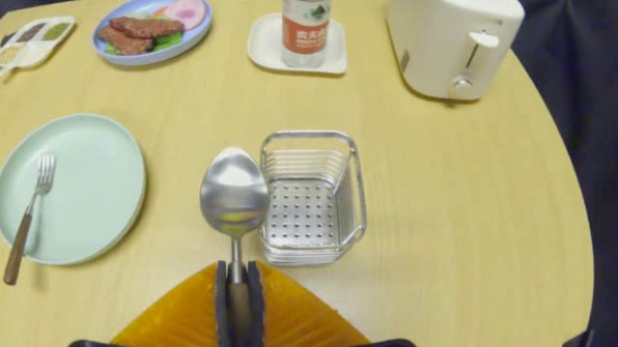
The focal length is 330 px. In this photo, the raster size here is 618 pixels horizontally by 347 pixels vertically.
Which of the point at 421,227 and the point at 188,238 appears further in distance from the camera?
the point at 421,227

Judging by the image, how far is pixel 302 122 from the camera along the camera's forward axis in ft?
1.256

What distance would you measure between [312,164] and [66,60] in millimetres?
459

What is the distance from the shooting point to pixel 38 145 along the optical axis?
314 millimetres

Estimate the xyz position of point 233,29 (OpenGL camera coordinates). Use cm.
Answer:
(-11.4, 26.1, -47.4)

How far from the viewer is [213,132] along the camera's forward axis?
367mm

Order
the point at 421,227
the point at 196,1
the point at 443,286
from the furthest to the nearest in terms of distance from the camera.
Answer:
the point at 196,1 > the point at 421,227 > the point at 443,286

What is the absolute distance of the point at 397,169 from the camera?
14.06 inches

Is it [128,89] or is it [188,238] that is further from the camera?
[128,89]

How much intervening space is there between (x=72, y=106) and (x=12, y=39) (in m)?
0.324

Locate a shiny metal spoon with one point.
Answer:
[234, 199]

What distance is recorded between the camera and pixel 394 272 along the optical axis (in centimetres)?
29.5

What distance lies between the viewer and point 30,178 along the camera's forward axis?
29.6 centimetres

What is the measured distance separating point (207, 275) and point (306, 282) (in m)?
0.172

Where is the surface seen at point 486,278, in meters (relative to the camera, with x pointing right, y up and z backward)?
(0.189, -0.131, -0.293)

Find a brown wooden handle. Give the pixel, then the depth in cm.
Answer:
[17,253], 22.5 cm

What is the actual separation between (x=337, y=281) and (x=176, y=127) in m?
0.262

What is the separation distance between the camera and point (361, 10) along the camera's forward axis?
0.515 m

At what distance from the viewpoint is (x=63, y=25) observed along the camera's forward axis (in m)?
0.445

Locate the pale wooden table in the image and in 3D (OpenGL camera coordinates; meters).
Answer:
(460, 196), at (0.170, -0.035, -0.344)

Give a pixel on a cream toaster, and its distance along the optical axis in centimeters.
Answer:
[451, 22], 29.3 centimeters

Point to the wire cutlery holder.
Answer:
[310,196]
